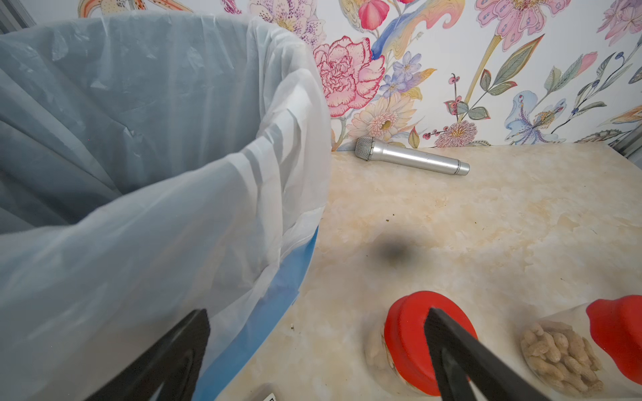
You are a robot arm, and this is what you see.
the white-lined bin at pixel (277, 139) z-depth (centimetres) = 10.8
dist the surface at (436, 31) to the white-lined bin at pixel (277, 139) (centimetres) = 39.6
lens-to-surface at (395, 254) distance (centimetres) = 36.4
